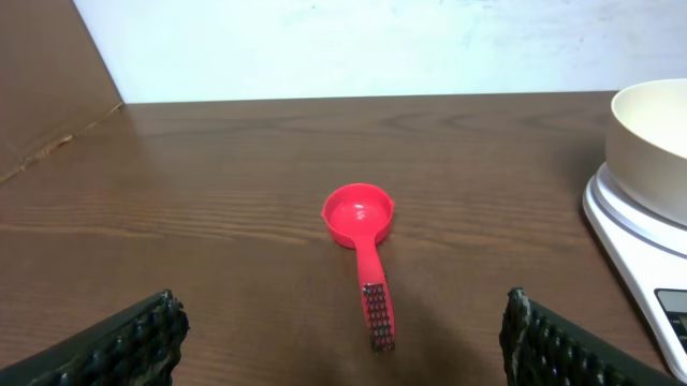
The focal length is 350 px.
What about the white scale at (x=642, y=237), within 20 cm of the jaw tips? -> no
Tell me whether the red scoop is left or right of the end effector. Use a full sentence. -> To reach the red scoop, the hand has to go right.
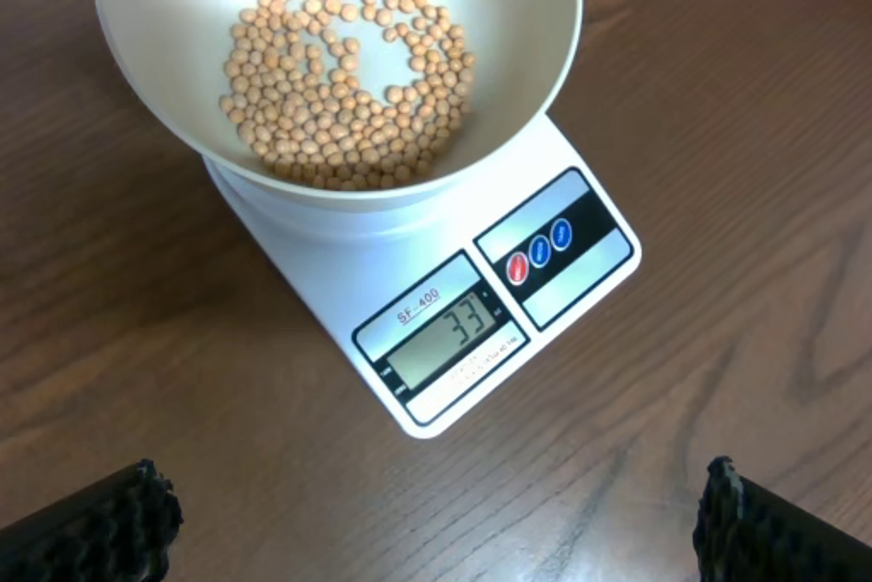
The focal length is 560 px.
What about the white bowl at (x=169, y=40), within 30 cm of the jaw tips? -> yes
